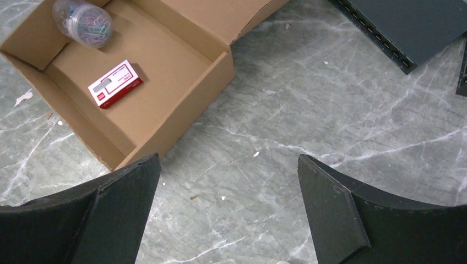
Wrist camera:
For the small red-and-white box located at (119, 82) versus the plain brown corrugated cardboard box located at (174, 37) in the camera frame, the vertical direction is down.
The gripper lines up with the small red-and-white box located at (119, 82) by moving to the left.
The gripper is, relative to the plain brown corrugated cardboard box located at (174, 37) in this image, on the right.
